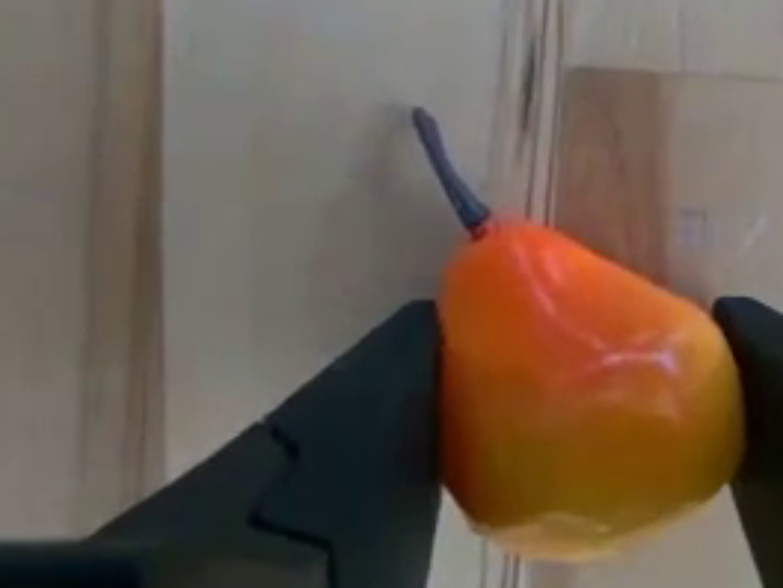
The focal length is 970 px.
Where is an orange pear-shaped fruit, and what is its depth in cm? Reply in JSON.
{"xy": [579, 417], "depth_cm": 8.5}
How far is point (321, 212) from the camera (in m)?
0.107
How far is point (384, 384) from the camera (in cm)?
8.1
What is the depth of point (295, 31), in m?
0.104
